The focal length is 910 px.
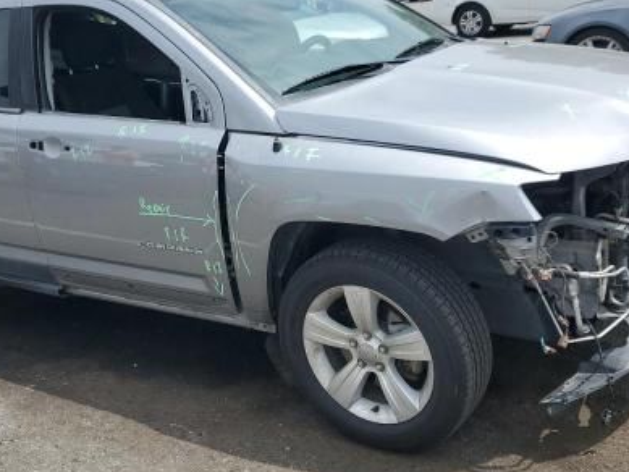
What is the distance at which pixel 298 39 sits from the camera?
4.01 m

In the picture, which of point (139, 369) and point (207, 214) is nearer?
point (207, 214)

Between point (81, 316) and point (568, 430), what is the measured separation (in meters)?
2.88

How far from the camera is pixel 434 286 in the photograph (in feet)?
10.5

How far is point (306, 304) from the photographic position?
137 inches

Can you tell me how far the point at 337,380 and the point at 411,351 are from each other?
378 mm

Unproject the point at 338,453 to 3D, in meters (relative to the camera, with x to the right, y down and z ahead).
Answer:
(0.09, 0.84, 3.57)

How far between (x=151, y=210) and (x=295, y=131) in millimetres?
792

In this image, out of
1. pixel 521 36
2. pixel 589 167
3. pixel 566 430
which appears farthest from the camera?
pixel 521 36

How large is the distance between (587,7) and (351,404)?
23.9 feet

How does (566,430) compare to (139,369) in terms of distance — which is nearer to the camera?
(566,430)

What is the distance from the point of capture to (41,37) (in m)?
4.29

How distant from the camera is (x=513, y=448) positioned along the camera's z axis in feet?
11.5

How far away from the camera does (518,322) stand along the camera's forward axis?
3.41 metres

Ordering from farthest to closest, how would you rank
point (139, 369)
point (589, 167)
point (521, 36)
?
point (521, 36) → point (139, 369) → point (589, 167)

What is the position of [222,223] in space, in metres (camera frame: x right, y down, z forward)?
(-0.37, -0.05, 3.64)

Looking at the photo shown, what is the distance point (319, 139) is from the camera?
337cm

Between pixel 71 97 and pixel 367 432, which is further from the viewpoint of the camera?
pixel 71 97

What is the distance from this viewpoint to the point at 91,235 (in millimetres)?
4122

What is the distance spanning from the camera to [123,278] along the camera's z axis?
4.13 meters

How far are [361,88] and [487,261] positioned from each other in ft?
2.89

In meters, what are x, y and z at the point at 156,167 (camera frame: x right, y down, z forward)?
(-0.66, -0.29, 3.75)

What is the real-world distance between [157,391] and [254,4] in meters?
1.85
